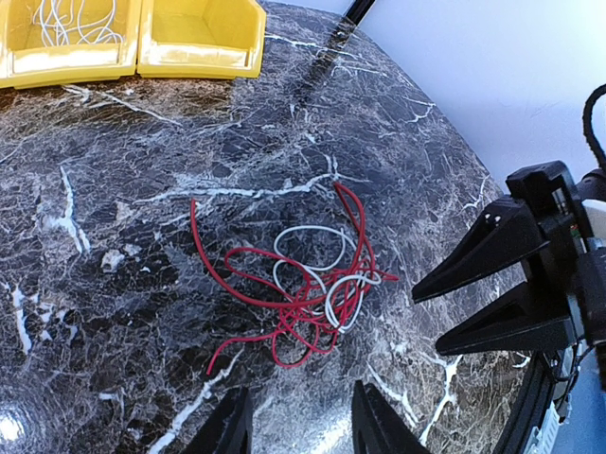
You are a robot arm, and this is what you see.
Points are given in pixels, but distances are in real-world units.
Can you measure the point at <459, 18> to the point at <539, 189>? Answer: Approx. 24.1 inches.
The point at <334, 46> vs the point at <488, 380>: is the first one nearer the camera? Answer: No.
Along the viewing direction, how far away is the point at <352, 363>? Answer: Approx. 8.7 inches.
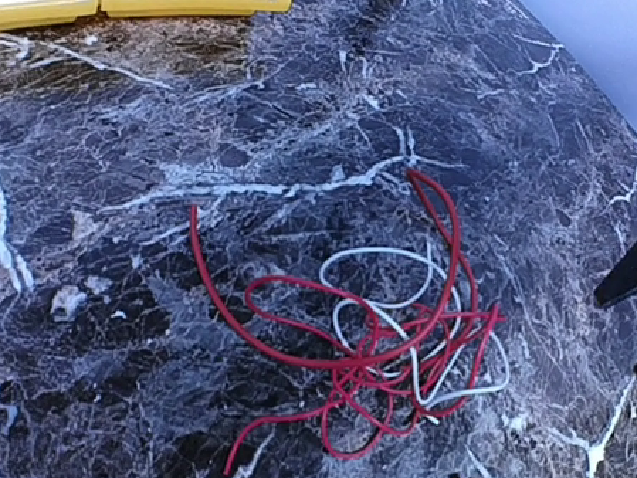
Can you measure the point at <336, 60> to the point at <190, 399>? Answer: Approx. 9.6 inches.
The point at <549, 182> vs the point at <190, 399>: is the first one nearer the camera? Answer: No.
Along the viewing direction, how far away is the point at <224, 426>? Answer: Approx. 7.1 inches.
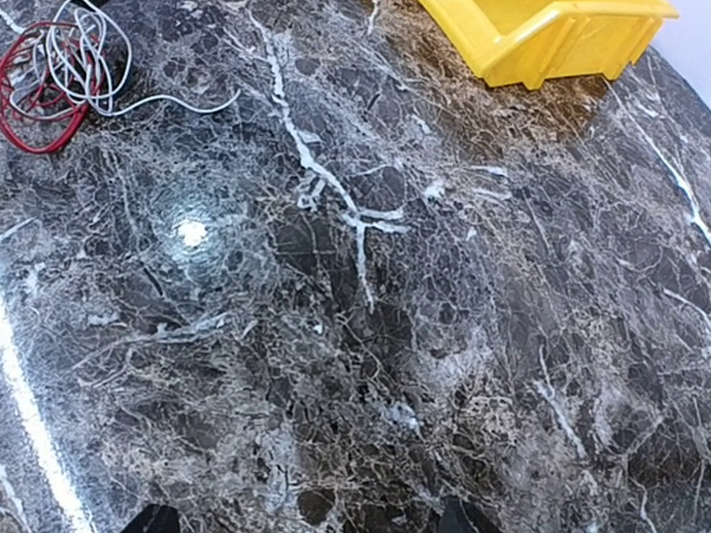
Can you measure the point at <274, 507> to the point at <217, 365>? Answer: Approx. 2.6 inches.
The point at <70, 480> vs the point at <527, 503>: is the first one nearer the camera? Answer: Yes.
Along the viewing direction, how far away is the point at <274, 507>? Answer: Approx. 7.1 inches.
